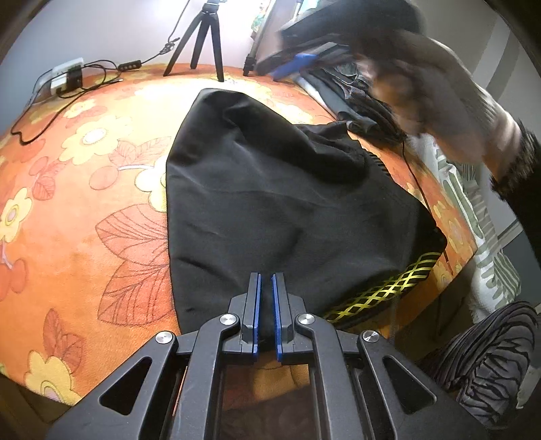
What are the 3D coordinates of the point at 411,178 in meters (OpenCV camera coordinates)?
(0.295, -0.095, 0.347)

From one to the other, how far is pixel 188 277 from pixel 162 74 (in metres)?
0.436

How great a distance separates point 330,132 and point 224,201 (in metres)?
0.157

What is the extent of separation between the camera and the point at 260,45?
39.9 centimetres

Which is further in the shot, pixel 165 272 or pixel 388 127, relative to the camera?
pixel 388 127

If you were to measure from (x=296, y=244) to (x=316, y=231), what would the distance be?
2.3 centimetres

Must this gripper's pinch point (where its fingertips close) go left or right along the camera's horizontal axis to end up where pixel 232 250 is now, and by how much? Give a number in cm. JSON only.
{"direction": "left", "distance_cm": 2.2}

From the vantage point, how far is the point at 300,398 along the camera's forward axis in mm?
91

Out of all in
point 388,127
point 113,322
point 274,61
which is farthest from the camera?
point 388,127

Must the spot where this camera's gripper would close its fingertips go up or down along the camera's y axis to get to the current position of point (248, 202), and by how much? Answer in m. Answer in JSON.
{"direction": "up", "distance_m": 0.052}

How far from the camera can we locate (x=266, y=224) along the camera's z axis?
0.493 ft

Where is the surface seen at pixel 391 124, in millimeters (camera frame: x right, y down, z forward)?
(260, -211, 345)

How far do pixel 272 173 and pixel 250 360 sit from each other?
149mm

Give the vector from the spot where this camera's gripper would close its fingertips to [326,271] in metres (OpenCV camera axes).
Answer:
(0.041, -0.002, 0.009)

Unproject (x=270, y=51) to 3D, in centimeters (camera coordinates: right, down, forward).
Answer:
(0.8, -46.9, 42.3)

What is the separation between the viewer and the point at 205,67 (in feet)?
1.265

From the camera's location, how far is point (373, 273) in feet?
0.452

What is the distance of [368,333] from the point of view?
6.6 centimetres

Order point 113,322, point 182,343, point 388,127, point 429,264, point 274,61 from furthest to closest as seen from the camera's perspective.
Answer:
point 388,127, point 274,61, point 429,264, point 113,322, point 182,343

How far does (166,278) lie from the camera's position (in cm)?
11.4

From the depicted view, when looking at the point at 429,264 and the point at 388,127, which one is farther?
the point at 388,127

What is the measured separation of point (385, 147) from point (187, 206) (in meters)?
0.440

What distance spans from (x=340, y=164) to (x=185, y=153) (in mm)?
146

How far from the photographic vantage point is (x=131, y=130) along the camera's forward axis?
183mm

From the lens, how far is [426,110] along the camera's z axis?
114mm

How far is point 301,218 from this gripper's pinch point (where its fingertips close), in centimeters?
5.7

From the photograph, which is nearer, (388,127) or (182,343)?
(182,343)
